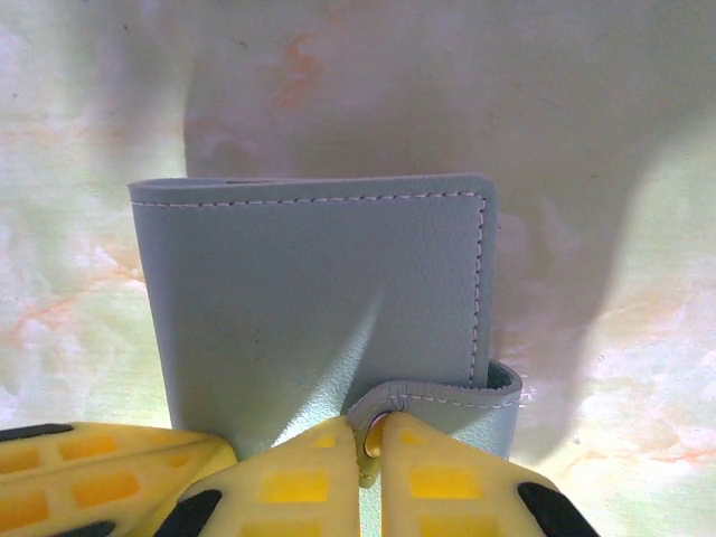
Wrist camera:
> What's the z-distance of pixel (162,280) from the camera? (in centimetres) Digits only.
9.0
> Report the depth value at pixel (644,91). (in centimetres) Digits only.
8.5
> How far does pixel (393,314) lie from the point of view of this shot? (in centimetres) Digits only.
8.8
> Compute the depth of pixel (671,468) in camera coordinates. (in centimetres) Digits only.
10.9
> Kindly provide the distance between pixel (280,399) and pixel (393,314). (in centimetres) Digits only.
3.2
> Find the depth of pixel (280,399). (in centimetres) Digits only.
9.6
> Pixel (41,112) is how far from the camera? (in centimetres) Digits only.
10.1
